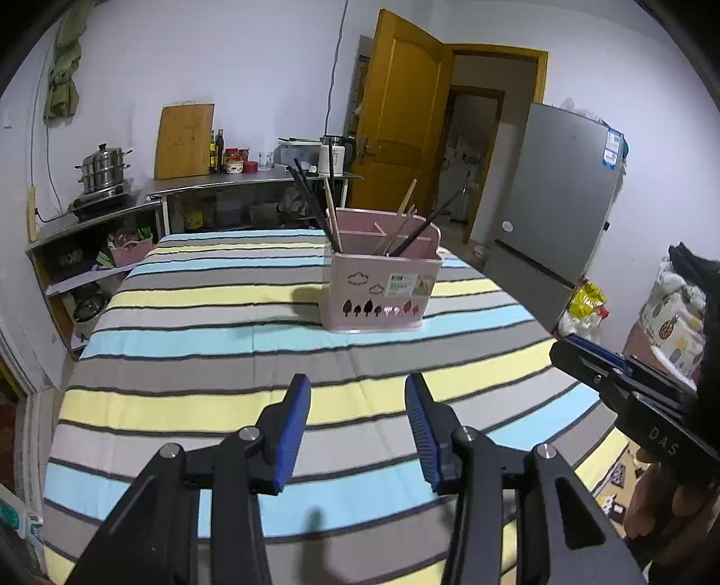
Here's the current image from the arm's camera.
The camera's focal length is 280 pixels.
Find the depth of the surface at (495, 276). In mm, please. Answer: 1284 mm
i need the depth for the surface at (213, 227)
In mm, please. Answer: 1407 mm
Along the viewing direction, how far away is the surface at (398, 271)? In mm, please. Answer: 331 mm
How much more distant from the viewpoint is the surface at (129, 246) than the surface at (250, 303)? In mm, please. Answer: 509 mm
